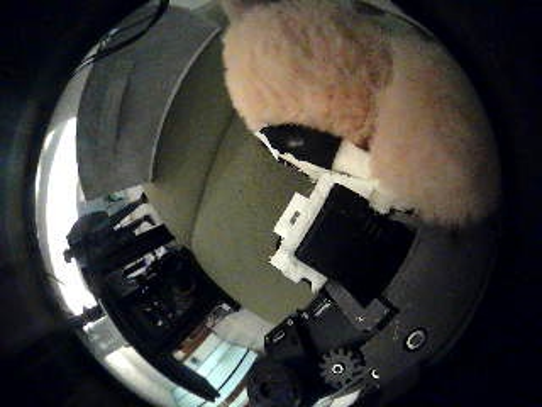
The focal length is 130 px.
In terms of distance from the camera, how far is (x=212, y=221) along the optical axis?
0.546 ft

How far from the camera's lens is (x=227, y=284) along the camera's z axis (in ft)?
0.657

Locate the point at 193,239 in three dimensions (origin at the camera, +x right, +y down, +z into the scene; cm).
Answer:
(-13.7, 7.4, 21.1)

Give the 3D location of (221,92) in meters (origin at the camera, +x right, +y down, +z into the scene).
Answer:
(-0.054, -0.124, 0.114)

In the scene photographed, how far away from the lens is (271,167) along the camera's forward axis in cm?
11.4

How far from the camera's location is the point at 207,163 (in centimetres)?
14.7

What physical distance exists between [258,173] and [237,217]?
0.188ft

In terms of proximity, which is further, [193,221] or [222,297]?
[222,297]

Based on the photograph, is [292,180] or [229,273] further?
[229,273]

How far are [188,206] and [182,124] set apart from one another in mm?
126

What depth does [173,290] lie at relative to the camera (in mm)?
434

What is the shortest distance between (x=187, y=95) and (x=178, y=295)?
0.759 m

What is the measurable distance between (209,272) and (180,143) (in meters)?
0.238

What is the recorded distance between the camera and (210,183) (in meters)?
0.151

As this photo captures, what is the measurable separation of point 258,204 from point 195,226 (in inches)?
5.22

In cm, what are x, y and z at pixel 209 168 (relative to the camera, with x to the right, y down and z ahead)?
(-7.3, -3.9, 14.7)

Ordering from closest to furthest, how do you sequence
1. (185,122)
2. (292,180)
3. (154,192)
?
(292,180) → (185,122) → (154,192)

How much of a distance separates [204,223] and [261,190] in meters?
0.112

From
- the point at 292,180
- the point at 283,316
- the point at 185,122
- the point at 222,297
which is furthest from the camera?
the point at 222,297

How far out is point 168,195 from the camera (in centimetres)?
20.8

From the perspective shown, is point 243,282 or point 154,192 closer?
point 243,282

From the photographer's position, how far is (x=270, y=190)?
0.395 ft

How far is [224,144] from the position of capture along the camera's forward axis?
0.129 meters
